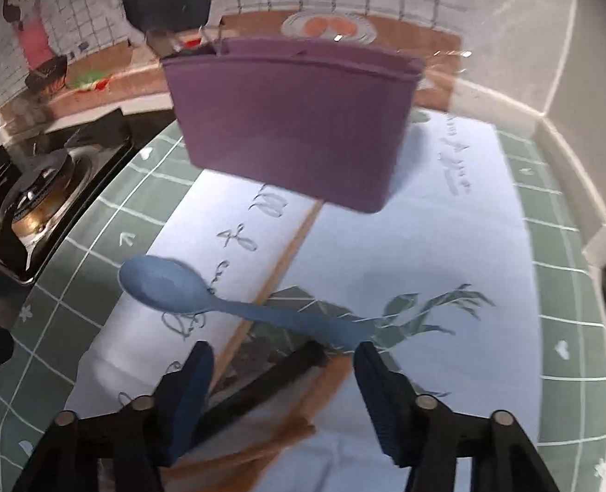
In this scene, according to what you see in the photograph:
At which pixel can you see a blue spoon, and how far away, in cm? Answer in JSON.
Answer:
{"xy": [165, 287], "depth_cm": 17.3}

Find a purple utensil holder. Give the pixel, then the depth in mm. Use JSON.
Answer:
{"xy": [295, 115], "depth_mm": 168}

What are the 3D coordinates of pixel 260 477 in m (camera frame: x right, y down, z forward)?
(-0.019, 0.113, 0.104)

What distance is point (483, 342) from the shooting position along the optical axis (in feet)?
0.48

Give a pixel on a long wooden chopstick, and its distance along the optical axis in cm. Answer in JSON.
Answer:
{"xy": [285, 259], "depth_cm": 18.6}

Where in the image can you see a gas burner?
[31,199]

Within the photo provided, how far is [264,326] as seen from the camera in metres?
0.16

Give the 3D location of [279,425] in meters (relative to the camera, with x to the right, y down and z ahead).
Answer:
(-0.011, 0.090, 0.123)

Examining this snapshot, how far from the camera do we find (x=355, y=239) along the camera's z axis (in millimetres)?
196

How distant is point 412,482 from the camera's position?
4.3 centimetres

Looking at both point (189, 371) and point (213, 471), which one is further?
point (213, 471)

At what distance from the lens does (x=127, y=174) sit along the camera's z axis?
228 mm

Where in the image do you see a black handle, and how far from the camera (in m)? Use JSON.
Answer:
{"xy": [267, 389], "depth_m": 0.134}

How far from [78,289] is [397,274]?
0.23 meters

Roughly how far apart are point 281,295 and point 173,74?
0.18 meters

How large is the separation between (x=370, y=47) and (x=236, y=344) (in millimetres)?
228

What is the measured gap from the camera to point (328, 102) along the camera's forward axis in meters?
0.15

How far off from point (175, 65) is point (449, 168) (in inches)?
10.01

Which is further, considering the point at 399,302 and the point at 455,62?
the point at 455,62

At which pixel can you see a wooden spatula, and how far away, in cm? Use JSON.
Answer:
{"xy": [239, 481], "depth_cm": 10.0}

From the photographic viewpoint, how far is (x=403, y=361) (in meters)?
0.14

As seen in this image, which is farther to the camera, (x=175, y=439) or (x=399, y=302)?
(x=399, y=302)

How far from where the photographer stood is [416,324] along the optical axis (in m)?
0.16
